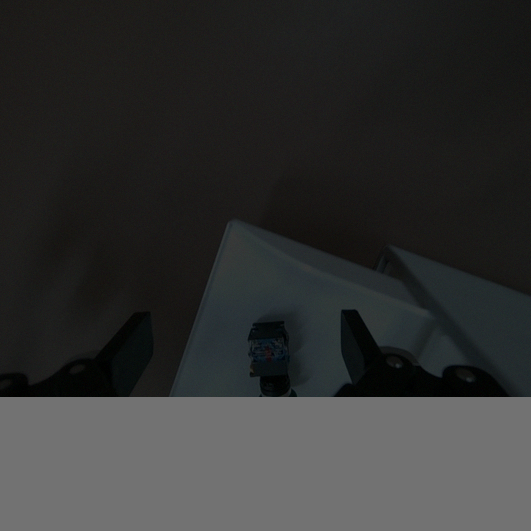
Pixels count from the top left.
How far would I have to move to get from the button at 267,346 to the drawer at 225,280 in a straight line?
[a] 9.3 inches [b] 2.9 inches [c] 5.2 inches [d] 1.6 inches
[b]
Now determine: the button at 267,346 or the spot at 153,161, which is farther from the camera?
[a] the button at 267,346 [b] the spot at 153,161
[b]
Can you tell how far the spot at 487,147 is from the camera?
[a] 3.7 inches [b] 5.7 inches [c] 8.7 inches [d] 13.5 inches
[d]
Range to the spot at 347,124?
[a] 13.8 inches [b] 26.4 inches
[a]
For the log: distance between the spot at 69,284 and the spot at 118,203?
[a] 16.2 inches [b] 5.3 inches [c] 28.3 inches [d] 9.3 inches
[b]
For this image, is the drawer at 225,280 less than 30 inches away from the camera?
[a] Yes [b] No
[a]
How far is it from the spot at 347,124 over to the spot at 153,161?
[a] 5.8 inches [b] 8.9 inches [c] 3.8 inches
[b]
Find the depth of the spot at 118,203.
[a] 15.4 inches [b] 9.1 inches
[a]
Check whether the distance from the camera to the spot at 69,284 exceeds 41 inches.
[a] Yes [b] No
[b]
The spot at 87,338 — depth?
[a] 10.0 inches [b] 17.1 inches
[b]
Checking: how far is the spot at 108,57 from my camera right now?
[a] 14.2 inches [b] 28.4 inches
[a]
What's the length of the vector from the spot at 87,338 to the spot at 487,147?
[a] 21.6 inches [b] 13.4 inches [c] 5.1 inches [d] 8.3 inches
[a]
